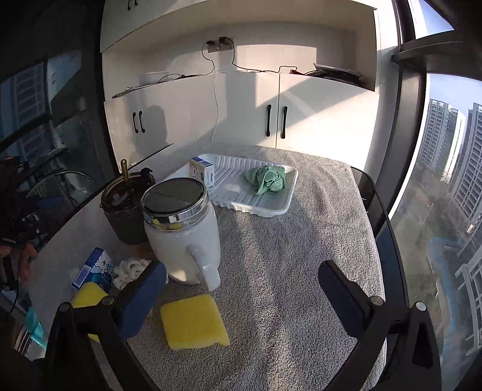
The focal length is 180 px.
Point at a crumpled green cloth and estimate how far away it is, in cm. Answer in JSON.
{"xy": [267, 177], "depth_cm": 36.5}
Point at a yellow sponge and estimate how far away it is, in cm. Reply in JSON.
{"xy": [192, 322], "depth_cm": 16.1}
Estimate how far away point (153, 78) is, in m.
0.78
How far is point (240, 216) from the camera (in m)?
0.34
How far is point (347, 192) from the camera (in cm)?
40.6
